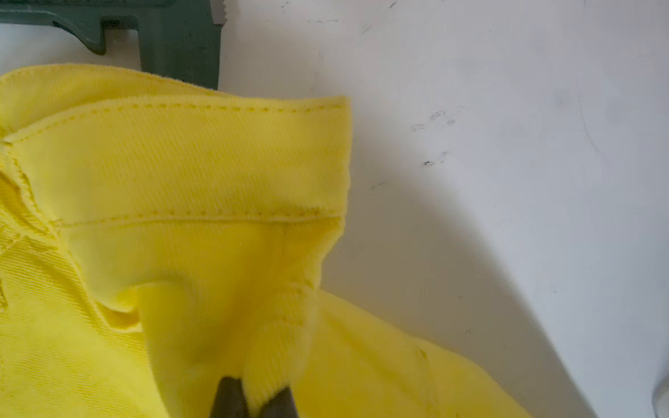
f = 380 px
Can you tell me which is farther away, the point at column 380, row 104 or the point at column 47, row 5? The point at column 380, row 104.
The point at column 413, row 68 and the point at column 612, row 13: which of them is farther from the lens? The point at column 612, row 13.
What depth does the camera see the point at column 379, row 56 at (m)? 0.235 m.
